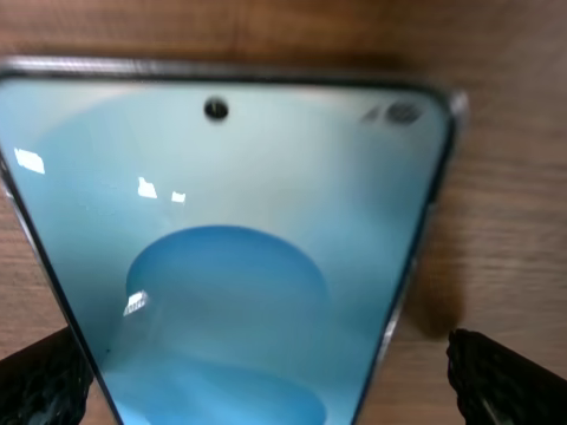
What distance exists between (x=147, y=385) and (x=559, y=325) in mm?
109

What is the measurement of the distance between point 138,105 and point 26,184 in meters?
0.026

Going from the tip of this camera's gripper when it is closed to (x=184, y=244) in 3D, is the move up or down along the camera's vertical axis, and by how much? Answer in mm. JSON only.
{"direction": "up", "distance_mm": 28}

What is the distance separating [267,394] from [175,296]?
43mm

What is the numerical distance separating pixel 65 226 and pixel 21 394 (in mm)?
33

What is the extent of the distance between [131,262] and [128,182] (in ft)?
0.061

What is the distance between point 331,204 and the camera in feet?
0.224

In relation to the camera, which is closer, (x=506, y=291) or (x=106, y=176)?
(x=106, y=176)

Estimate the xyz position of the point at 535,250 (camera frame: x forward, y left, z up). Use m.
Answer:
(0.083, -0.055, -0.008)

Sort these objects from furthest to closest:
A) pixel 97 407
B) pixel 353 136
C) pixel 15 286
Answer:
pixel 97 407 > pixel 15 286 > pixel 353 136

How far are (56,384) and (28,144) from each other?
53mm

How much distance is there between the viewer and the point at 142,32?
55 mm

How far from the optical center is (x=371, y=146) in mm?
63

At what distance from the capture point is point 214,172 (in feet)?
0.209

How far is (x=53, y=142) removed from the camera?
6.0cm

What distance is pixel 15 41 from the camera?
0.180 ft

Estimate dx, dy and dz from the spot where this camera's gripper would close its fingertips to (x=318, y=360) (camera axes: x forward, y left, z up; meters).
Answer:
(0.000, -0.011, -0.003)

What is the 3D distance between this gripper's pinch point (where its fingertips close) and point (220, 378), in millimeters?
17

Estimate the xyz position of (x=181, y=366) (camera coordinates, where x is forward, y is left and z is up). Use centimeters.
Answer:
(9.5, 2.5, -3.8)

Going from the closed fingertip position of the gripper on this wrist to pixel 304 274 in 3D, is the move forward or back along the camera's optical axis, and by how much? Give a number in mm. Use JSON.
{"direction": "back", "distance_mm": 17}

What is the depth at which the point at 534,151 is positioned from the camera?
69mm

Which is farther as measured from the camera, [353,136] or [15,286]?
[15,286]

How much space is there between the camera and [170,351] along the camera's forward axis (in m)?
0.091

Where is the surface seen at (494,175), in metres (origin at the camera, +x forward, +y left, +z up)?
(0.071, -0.039, 0.007)

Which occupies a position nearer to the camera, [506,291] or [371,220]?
[371,220]

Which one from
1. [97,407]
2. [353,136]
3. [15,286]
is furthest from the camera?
[97,407]

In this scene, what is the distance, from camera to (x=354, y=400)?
0.108 m
